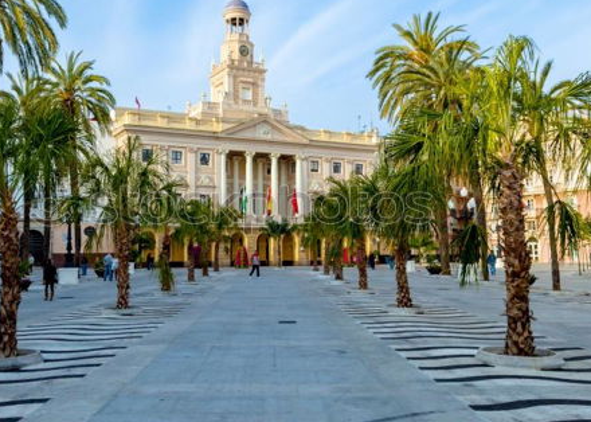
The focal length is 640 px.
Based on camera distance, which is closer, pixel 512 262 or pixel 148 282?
pixel 512 262

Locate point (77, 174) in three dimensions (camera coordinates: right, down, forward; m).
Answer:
(-5.75, -0.97, 16.50)

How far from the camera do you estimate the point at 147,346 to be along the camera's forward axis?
11.4 m

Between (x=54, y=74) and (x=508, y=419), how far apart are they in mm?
30860

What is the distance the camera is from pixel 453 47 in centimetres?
3464

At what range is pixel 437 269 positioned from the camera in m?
47.7

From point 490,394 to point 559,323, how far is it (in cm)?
934

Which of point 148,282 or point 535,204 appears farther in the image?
point 535,204

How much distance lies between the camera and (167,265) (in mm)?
25521

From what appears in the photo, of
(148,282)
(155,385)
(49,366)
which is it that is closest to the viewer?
(155,385)

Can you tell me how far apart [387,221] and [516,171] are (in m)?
8.64

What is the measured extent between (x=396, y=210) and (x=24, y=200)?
35.1ft

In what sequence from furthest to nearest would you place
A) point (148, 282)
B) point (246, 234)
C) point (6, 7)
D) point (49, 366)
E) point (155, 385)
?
point (246, 234)
point (148, 282)
point (6, 7)
point (49, 366)
point (155, 385)

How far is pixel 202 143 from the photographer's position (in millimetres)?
78038

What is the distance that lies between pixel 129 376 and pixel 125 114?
6793 centimetres

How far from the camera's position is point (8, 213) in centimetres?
976

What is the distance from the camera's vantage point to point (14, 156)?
377 inches

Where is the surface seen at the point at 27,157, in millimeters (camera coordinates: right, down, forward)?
(-4092, -812, 9494)

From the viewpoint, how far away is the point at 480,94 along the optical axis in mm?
10795

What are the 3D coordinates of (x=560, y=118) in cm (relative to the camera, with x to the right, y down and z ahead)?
(462, -162, 1183)

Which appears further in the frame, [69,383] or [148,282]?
[148,282]

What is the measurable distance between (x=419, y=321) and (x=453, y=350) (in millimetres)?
4864

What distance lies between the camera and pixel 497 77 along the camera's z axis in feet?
33.9
